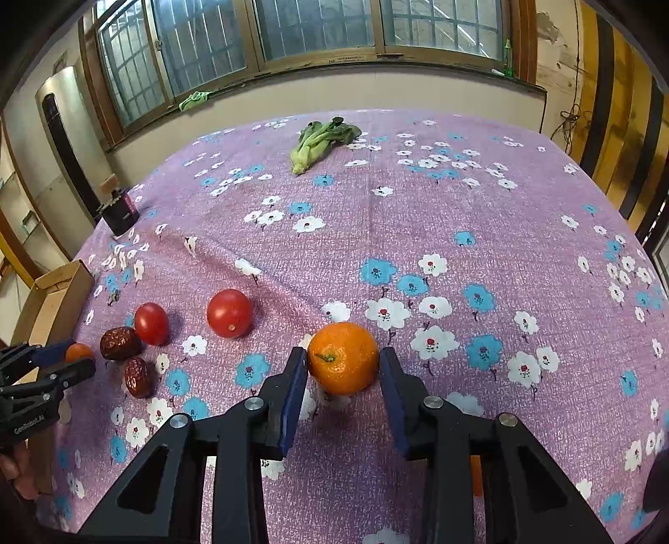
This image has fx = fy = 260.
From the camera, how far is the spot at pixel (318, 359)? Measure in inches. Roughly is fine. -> 5 inches.
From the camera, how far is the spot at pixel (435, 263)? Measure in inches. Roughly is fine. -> 7 inches.
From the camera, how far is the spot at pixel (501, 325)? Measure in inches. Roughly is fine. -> 5 inches.
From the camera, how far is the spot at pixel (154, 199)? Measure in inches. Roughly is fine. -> 13 inches.
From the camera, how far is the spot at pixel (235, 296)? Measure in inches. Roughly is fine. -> 6 inches.
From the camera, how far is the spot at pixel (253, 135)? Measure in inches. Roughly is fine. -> 17 inches.
